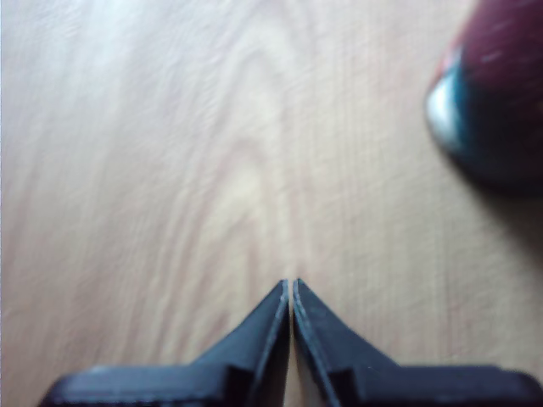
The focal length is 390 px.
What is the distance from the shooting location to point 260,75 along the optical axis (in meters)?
0.15

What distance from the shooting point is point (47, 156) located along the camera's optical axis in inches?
5.76

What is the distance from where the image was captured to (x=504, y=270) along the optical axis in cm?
14.1

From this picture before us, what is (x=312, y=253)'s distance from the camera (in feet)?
0.46

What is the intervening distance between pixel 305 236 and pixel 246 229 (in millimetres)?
22

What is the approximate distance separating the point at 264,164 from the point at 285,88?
3.3cm

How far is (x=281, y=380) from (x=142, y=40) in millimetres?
137

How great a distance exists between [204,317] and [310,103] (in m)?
0.09

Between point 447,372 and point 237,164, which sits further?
point 237,164

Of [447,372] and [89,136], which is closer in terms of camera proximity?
[447,372]

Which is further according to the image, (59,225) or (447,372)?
(59,225)

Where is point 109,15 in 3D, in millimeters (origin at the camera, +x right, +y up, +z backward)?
(-66, 77, -158)

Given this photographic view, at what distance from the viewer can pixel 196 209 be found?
0.471ft

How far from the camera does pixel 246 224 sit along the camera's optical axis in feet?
0.47

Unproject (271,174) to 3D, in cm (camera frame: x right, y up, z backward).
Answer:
(0.0, 1.1, -14.7)

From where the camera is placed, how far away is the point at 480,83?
0.358 feet

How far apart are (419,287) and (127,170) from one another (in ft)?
0.38

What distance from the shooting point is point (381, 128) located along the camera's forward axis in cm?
15.1

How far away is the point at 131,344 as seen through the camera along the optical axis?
0.440 feet

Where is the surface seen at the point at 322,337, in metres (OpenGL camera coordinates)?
(0.012, -0.031, -0.091)

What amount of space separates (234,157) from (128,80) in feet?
0.17
